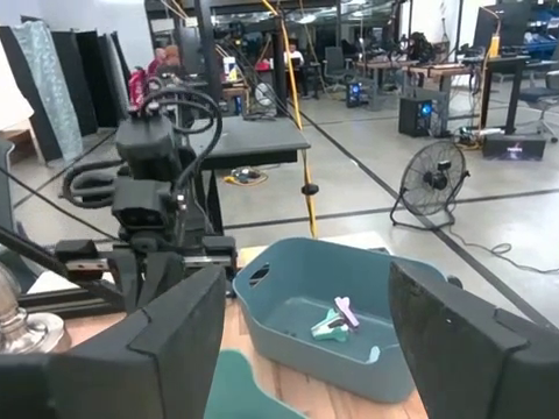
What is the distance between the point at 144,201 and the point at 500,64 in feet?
14.02

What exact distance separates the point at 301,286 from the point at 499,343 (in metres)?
0.61

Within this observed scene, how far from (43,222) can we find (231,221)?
1.65 meters

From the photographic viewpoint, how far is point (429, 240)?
2.55m

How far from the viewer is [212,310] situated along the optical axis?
0.278ft

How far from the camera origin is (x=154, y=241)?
15.09 inches

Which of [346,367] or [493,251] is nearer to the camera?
[346,367]

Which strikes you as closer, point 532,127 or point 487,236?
point 487,236

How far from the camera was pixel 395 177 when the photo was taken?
3.64 meters

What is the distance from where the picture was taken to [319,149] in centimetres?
468.6

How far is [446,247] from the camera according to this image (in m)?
2.43

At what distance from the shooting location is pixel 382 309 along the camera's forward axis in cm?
60.9

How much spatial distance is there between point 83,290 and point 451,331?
772 mm

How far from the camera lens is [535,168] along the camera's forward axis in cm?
355.2

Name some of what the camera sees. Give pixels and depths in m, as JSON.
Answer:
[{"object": "stapler remover", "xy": [347, 312], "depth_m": 0.588}]

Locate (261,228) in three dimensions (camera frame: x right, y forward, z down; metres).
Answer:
(-0.138, 2.857, 0.146)

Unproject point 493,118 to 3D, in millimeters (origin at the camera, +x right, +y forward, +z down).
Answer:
(2551, 4512, -1091)
